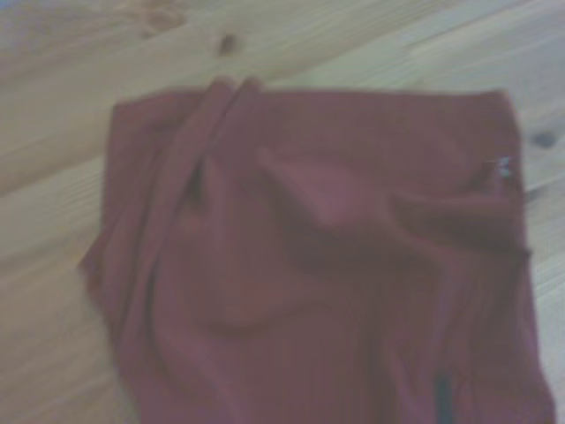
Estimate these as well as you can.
Prompt: How much farther off is pixel (520,23) than pixel (547,354) in mm? Format: JSON
Response: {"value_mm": 86}

Prompt: how far away is pixel (536,243) from the camera in this shot
[mm] Format: JSON
Response: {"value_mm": 352}

Prompt: Based on this photo, what's the distance between pixel (489,280) and pixel (547,354) in mm? Format: JSON
Response: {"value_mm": 53}

Prompt: Range to pixel (210,392) in mm? Format: JSON
Response: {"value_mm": 330}

Prompt: Checking: how far is pixel (79,396) from my camera right now in mm? Format: JSON
Response: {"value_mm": 344}

Prompt: Can you tell how far pixel (499,131) is from the camera in mm? Format: JSON
Response: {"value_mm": 379}

Prompt: What's the camera depth reading for pixel (489,280) in mm? Format: JSON
Response: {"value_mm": 339}

Prompt: Roughly how far is pixel (520,23) from pixel (79,396) in the actual scene in mm? Format: JSON
Response: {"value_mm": 406}

